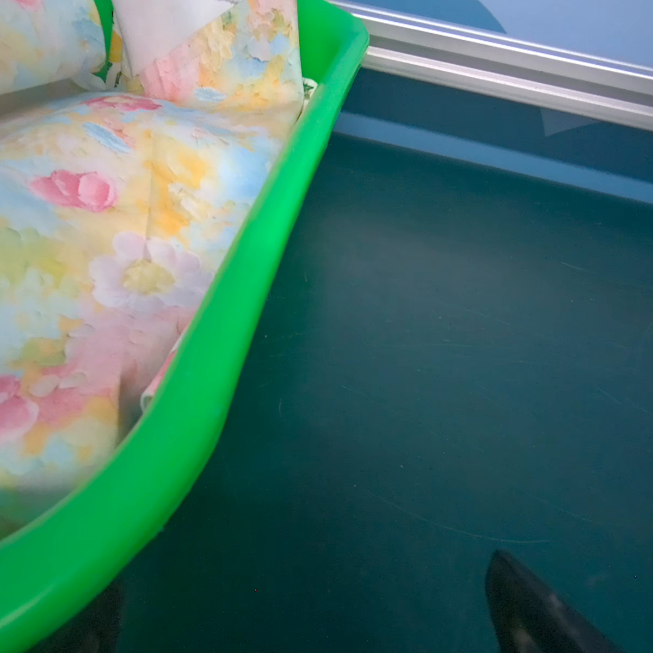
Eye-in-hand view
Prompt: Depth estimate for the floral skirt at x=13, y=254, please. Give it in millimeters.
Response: 131

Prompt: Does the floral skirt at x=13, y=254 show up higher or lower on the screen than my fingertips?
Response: higher

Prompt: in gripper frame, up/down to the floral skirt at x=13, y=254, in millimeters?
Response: 54 up

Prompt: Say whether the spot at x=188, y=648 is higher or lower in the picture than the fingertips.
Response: lower

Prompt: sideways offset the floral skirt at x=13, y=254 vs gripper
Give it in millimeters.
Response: 105 left

